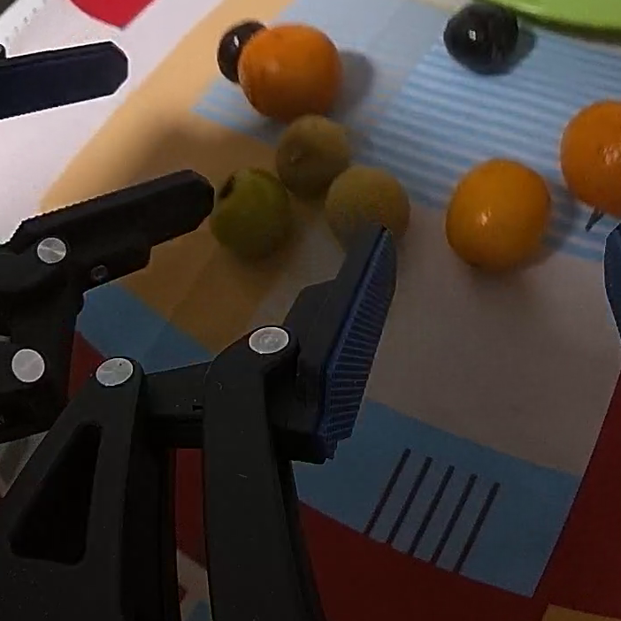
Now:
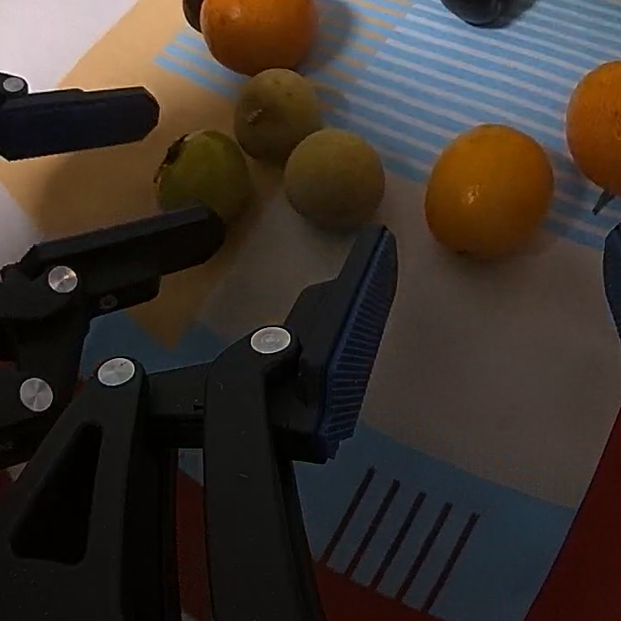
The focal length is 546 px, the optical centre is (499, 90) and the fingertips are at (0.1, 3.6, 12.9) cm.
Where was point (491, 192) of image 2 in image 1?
[499, 213]
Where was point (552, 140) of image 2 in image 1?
[549, 170]
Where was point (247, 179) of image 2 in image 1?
[288, 209]
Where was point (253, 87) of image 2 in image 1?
[293, 132]
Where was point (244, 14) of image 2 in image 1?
[280, 69]
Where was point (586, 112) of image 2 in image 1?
[576, 145]
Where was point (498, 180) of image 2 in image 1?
[504, 203]
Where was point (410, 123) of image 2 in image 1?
[426, 160]
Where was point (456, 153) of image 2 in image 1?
[469, 183]
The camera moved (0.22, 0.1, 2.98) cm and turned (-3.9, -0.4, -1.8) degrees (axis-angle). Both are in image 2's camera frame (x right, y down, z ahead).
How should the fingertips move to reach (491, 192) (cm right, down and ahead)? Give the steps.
In image 1: (499, 213)
Lens distortion: too large to triangulate
Depth ≈ 12.6 cm
Right of the camera = (x − centre x) × depth ÷ focal length = (491 − 499) × 12.6 ÷ 546 = -0.2 cm
Down from the camera = (y − centre y) × depth ÷ focal length = (192 − 90) × 12.6 ÷ 546 = 2.4 cm
Offset = (right, down, depth) − fingertips = (-0.2, 2.4, 12.6) − (0.1, 3.6, 12.9) = (-0.3, -1.2, -0.3) cm
Would the fingertips close on that exact spot? maybe
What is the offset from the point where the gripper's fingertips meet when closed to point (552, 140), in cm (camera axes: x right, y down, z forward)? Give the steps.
In image 1: (549, 170)
Lens distortion: small
With the camera's turn undone = (549, 170) rotated by (3.9, 0.4, 1.8) degrees = (551, 134)
Disparity in y = 134 − 140 = -6 px, too small to triangulate
Depth ≈ 16.7 cm
Right of the camera = (x − centre x) × depth ÷ focal length = (552 − 499) × 16.7 ÷ 546 = 1.6 cm
Down from the camera = (y − centre y) × depth ÷ focal length = (140 − 90) × 16.7 ÷ 546 = 1.5 cm
Offset = (right, down, depth) − fingertips = (1.6, 1.5, 16.7) − (0.1, 3.6, 12.9) = (1.5, -2.1, 3.8) cm
Would the fingertips close on that exact spot? no
